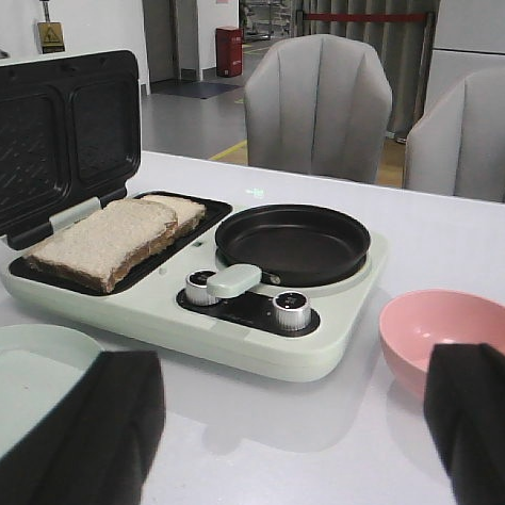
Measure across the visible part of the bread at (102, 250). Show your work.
Actual size ≈ 13.1 cm
Edges: (59, 275), (174, 211)
Apparent size = √((174 − 59)² + (275 − 211)²) = 132 px
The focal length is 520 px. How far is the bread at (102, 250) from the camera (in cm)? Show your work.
Depth = focal length × actual size / apparent size = 520 × 13.1 / 132 = 51.6 cm
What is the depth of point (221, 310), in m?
0.452
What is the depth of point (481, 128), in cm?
125.4
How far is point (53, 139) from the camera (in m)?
0.552
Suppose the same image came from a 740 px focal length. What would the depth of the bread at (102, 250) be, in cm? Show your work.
Depth = focal length × actual size / apparent size = 740 × 13.1 / 132 = 73.4 cm
